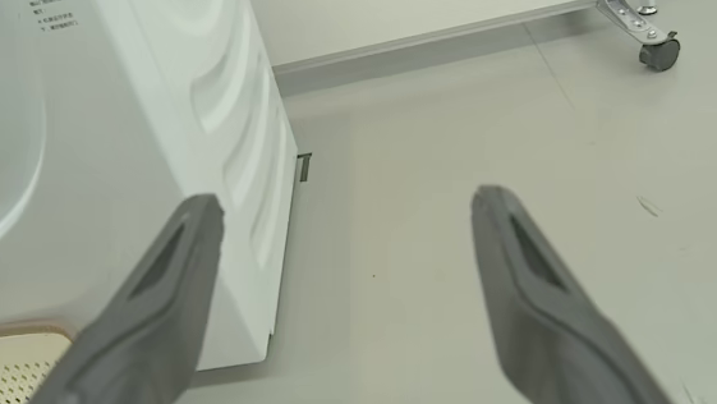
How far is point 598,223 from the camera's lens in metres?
0.757

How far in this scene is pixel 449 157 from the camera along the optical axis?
927mm

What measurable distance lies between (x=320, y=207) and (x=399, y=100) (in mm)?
296

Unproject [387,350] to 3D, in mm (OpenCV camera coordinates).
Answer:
(30, 153, 681)

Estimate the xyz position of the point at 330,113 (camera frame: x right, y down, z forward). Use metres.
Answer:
(-0.050, -0.158, 1.105)

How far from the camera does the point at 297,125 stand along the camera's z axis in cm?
109.1

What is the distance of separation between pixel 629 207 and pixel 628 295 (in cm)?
14.2

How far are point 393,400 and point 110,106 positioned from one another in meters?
0.378

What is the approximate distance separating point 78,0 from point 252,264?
0.334m

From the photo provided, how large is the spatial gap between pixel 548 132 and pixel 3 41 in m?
0.717

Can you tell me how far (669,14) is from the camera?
44.22 inches

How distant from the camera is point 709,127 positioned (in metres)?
0.850

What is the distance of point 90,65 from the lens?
0.451 m

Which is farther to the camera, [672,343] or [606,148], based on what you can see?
[606,148]

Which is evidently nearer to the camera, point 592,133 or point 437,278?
point 437,278

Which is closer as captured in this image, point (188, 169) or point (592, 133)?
point (188, 169)

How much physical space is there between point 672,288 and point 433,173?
347 millimetres

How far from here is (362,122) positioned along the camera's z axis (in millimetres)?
1059

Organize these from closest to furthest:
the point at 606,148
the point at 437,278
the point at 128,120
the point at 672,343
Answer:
the point at 128,120
the point at 672,343
the point at 437,278
the point at 606,148

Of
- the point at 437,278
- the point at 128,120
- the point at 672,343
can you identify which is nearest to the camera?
the point at 128,120

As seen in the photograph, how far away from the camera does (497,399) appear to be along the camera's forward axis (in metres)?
0.607

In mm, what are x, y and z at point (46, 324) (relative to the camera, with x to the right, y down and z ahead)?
(-305, 118, 625)

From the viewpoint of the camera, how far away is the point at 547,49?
44.18 inches
